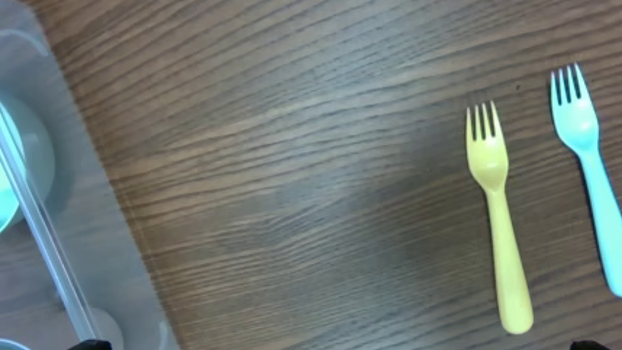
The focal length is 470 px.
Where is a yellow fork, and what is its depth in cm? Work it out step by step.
Pixel: (486, 147)
Edges: (477, 106), (522, 333)
Apparent span = sqrt((522 - 477)^2 + (333 - 106)^2) = 231 px
Physical span: about 15.8 cm
Distance = focal length * physical span / apparent span = 470 * 15.8 / 231 = 32.1 cm
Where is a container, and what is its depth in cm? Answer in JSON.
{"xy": [57, 269], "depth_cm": 25.6}
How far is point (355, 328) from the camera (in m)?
0.346
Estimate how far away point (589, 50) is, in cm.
29.9
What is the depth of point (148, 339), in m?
0.329
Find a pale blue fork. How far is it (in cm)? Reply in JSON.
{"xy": [573, 108], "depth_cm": 29.7}
